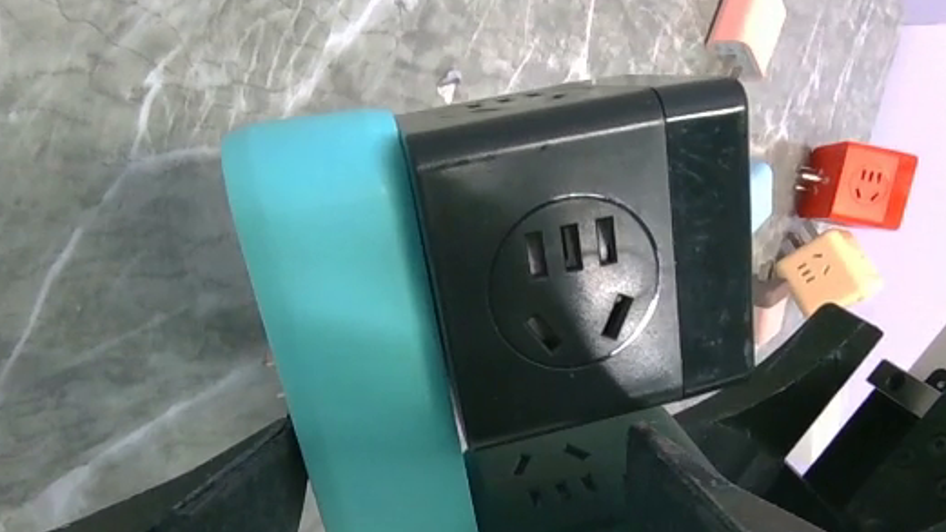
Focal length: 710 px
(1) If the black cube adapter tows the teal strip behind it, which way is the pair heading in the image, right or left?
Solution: Right
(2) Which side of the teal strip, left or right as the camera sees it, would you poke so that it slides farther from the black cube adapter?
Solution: Right
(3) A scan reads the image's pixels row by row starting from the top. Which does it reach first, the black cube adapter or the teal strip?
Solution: The black cube adapter
